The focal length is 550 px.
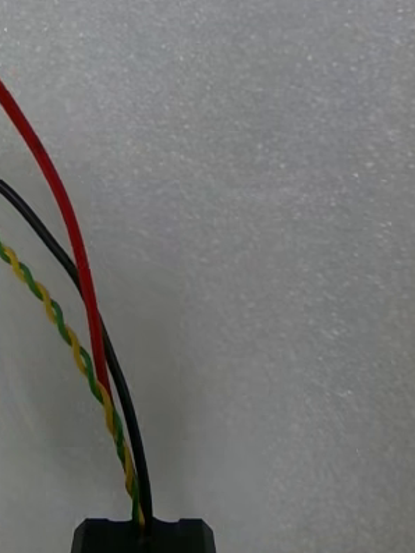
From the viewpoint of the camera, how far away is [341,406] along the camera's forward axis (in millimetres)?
112

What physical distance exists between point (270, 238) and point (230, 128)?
0.021 metres

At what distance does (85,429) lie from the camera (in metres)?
0.110

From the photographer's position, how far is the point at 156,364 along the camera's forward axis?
0.107m

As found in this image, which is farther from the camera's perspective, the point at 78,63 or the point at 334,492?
the point at 334,492

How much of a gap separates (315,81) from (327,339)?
0.047m

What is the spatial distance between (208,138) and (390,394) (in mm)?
61

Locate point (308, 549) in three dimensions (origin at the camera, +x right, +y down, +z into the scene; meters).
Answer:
(0.021, 0.059, 0.121)

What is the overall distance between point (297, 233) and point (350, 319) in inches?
0.78

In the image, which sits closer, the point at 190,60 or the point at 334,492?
the point at 190,60

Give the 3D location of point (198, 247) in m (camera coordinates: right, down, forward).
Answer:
(-0.002, -0.005, 0.102)

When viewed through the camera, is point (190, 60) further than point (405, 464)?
No

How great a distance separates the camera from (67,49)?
0.092m

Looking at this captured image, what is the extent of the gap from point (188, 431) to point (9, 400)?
1.45 inches

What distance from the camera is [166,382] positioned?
0.356ft

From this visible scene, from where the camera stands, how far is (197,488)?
11.5 centimetres

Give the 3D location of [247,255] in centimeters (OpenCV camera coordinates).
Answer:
(0.7, -0.4, 10.3)

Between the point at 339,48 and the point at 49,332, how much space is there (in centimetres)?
7.3

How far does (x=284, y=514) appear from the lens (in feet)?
0.388

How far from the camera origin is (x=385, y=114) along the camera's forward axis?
9.8 centimetres

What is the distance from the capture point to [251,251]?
103mm
